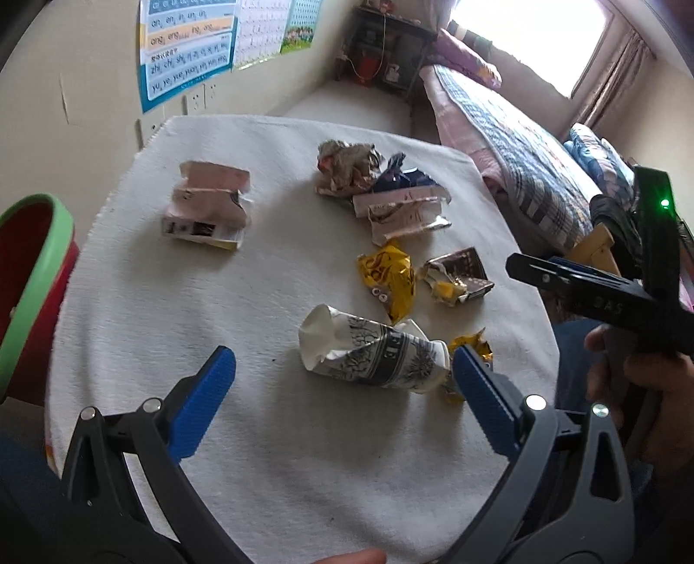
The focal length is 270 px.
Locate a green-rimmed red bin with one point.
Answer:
[35, 277]

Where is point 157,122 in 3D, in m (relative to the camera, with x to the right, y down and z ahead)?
(-0.461, -0.370, 0.455)

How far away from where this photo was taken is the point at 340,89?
1695 mm

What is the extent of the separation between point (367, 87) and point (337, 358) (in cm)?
236.0

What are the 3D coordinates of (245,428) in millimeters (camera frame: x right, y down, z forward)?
(-65, 100, 143)

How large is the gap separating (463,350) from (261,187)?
0.244 metres

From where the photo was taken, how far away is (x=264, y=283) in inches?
8.05

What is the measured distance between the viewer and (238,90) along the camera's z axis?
0.736m

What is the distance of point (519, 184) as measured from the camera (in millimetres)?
384

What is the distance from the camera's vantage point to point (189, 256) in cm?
19.7

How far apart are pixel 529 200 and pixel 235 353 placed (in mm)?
512

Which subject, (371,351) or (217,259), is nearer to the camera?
(371,351)

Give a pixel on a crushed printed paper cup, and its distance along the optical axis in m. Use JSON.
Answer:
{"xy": [373, 355], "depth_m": 0.152}

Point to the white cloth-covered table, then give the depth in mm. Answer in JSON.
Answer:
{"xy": [282, 456], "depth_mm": 139}

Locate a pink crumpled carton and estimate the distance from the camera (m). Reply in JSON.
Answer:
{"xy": [208, 204], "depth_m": 0.193}

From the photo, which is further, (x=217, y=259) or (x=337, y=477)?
(x=217, y=259)

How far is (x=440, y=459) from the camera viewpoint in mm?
158

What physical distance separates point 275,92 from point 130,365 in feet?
4.253

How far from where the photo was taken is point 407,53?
1672mm

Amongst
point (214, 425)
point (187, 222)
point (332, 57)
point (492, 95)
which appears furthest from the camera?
point (332, 57)

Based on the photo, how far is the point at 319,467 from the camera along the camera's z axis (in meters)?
0.140
